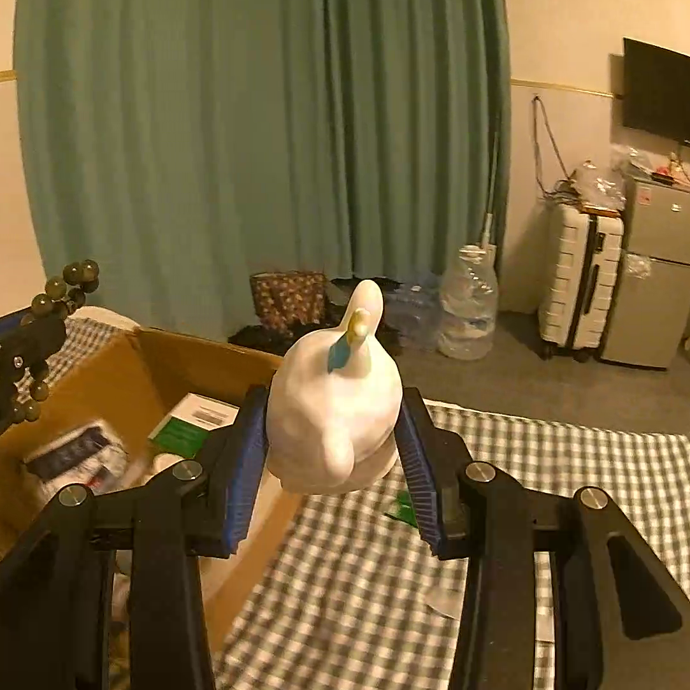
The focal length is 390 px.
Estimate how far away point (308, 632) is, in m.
0.228
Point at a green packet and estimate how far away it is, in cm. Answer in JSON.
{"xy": [399, 509], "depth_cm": 33.4}
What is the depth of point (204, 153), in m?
1.231
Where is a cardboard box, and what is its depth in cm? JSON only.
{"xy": [130, 385], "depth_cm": 39.8}
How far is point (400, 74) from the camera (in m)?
1.736
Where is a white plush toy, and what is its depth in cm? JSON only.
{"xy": [335, 388], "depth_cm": 9.5}
